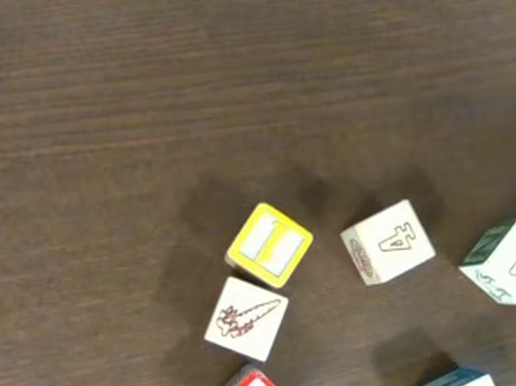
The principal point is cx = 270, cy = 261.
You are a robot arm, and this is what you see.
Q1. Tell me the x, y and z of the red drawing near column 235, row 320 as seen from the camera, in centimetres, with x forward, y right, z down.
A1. 24.8, -1.5, 2.6

